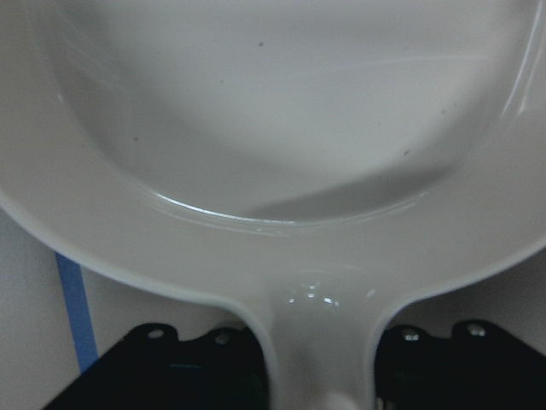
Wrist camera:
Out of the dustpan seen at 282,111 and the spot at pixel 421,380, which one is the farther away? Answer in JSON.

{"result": "dustpan seen at 282,111"}

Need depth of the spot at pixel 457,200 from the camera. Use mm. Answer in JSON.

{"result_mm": 162}

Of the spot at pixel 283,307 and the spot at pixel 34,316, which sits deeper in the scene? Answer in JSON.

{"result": "spot at pixel 34,316"}

